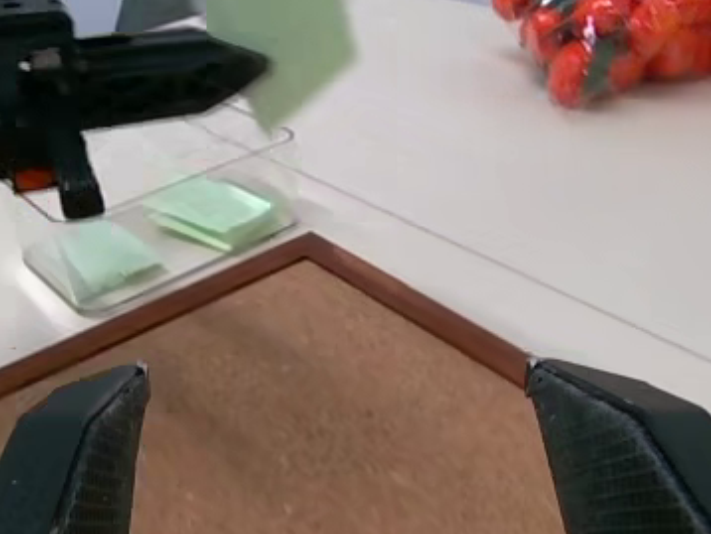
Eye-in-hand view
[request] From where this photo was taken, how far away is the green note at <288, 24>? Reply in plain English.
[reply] Close to 11.0 inches.
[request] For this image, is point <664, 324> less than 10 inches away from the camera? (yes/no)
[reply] no
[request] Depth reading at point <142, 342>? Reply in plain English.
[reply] The camera is 13.5 inches from point <142, 342>.
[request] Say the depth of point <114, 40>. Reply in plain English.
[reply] Maybe 10.5 inches.
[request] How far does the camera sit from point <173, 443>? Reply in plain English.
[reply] 11.3 inches or so.
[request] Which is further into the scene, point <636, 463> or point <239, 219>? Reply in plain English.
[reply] The farther one is point <239, 219>.
